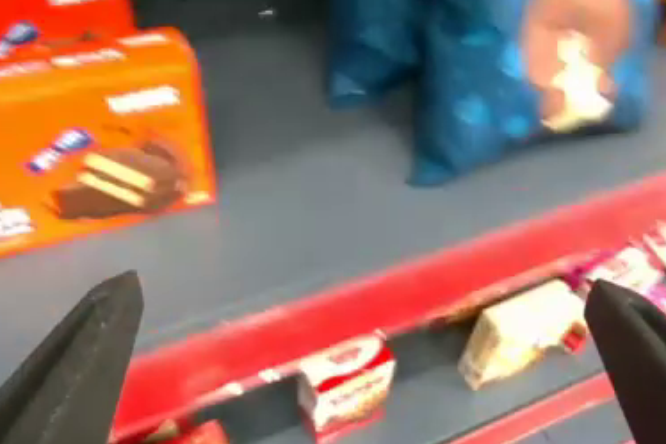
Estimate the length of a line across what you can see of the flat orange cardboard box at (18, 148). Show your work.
Real size ≈ 10.8 cm
Edge pixels: (4, 66), (35, 247)
Size in pixels = √((35 − 4)² + (247 − 66)²) = 184 px
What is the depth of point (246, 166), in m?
0.419
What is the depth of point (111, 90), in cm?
31.0
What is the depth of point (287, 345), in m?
0.360
